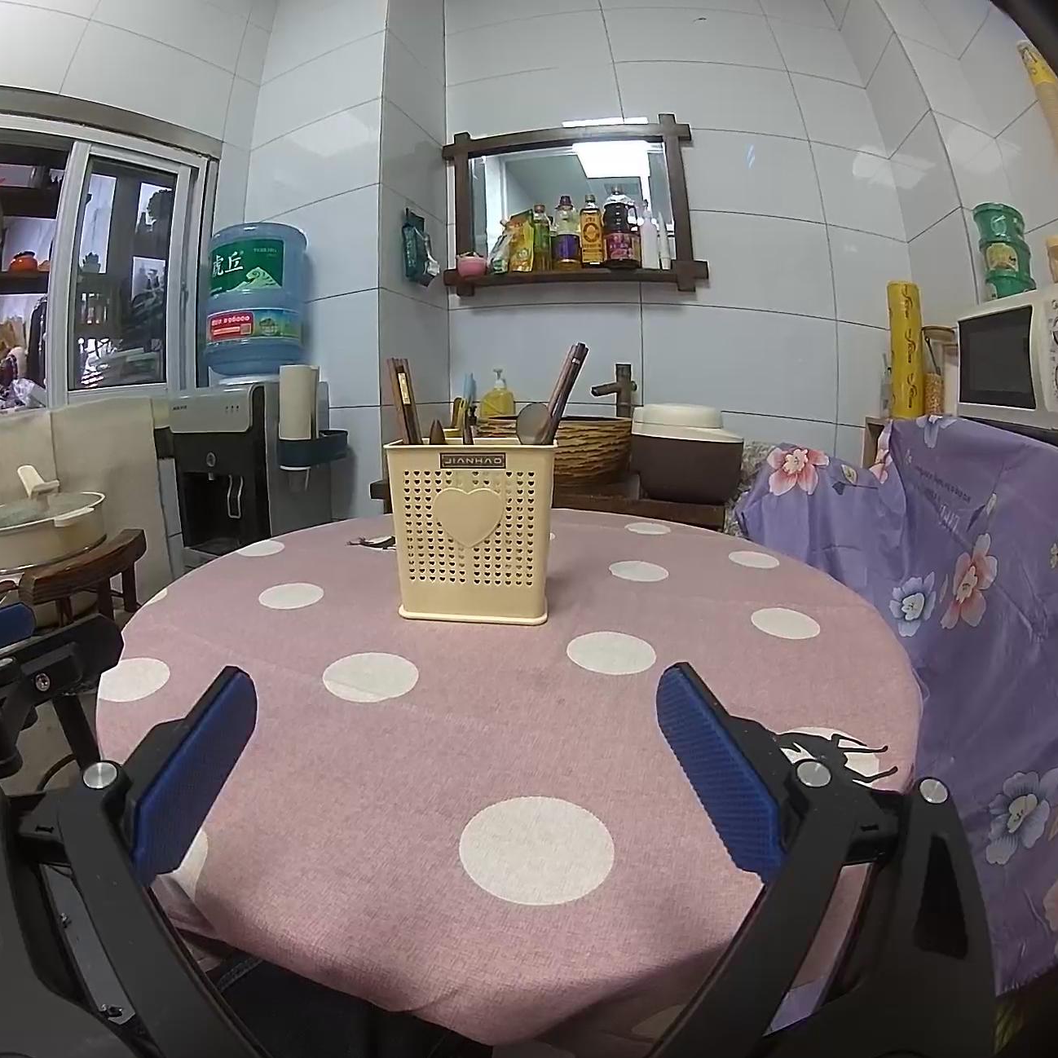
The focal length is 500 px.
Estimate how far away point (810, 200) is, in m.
0.931
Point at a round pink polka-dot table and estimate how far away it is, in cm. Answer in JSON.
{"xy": [455, 733], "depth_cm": 28.3}
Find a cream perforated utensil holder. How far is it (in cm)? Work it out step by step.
Position in the image: (470, 534)
Edge pixels: (468, 621), (469, 446)
Apparent size = sqrt((469 - 468)**2 + (621 - 446)**2) = 175 px
True size ~ 15.2 cm
Depth = focal length * true size / apparent size = 500 * 15.2 / 175 = 43.4 cm
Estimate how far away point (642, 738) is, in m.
0.266
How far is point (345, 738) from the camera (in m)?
0.278
